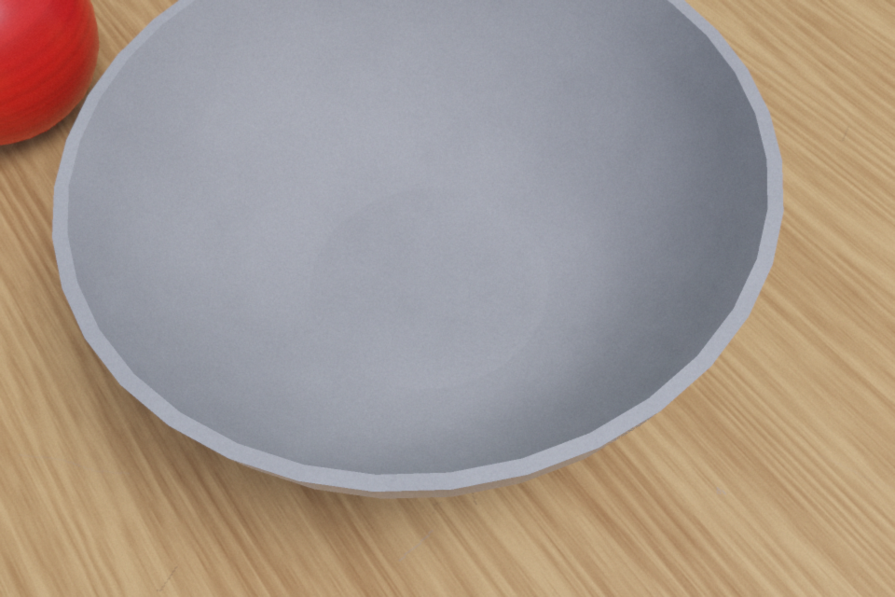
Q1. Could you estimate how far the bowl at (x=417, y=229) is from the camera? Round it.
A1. 0.25 m

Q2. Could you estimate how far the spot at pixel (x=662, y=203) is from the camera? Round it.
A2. 0.23 m

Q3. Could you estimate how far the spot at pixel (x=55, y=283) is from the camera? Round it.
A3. 0.25 m

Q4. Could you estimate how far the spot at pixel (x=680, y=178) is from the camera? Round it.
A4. 0.23 m

